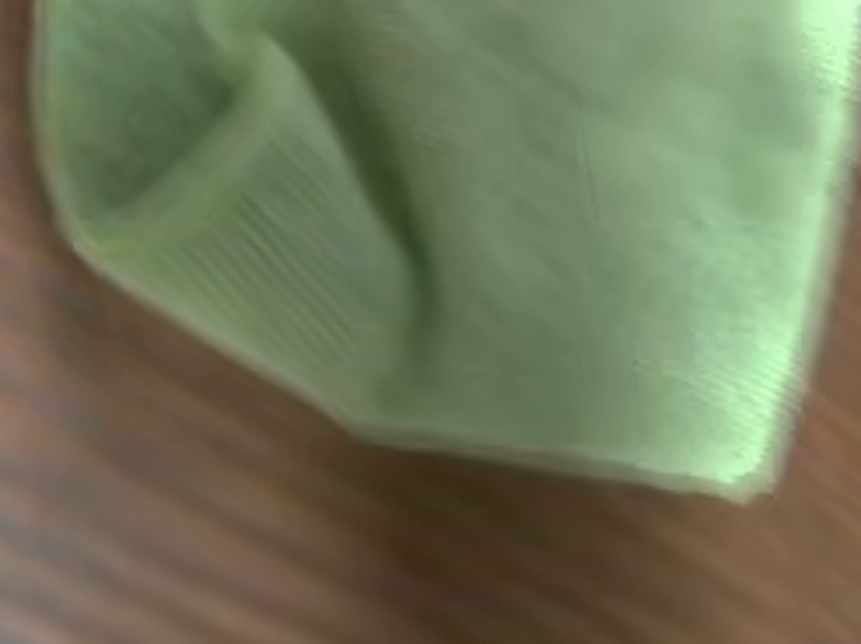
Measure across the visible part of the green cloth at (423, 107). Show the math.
Physical size ≈ 16.4 cm
Edges: (35, 80), (855, 139)
Size in the image = √((855 - 35)² + (139 - 80)²) = 822 px
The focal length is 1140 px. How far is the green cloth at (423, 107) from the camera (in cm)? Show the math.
Distance from the camera = focal length · physical size / size in the image = 1140 · 16.4 / 822 = 22.7 cm
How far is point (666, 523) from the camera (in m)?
0.28
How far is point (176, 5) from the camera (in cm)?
20.8
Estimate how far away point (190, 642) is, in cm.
22.3
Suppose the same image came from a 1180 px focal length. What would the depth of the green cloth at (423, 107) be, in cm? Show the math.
Distance from the camera = focal length · physical size / size in the image = 1180 · 16.4 / 822 = 23.5 cm
